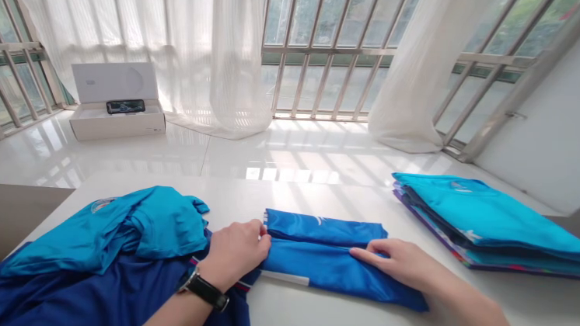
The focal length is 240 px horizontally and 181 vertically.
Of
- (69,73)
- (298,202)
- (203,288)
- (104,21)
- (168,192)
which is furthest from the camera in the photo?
(69,73)

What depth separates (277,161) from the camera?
85.6cm

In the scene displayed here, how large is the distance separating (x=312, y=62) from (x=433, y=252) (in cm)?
93.2

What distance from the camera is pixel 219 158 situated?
1280mm

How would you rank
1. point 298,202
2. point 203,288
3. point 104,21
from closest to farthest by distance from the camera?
point 203,288 < point 298,202 < point 104,21

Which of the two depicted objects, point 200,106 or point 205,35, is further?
point 200,106

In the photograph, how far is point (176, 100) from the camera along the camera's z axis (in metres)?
1.03

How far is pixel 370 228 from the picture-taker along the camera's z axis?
1.784 ft

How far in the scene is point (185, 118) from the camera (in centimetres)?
106.3

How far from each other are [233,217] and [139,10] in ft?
4.71

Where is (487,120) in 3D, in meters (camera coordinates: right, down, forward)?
(0.618, -0.198, 0.996)

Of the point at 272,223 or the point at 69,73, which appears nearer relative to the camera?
the point at 272,223

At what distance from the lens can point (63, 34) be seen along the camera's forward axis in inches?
27.25

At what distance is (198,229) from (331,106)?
1.04 metres

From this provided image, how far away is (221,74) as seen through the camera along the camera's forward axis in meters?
0.91

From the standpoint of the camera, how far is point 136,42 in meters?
0.79

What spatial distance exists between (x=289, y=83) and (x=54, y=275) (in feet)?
3.67

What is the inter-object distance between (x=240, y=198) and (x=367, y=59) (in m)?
1.15

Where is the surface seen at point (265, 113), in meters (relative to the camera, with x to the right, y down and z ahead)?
(-0.103, -0.287, 1.064)

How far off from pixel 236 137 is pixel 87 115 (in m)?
0.66

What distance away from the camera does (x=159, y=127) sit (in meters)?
0.88

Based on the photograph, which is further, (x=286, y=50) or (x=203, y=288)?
(x=286, y=50)

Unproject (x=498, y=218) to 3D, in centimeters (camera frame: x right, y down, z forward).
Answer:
(31.7, 10.6, 53.3)
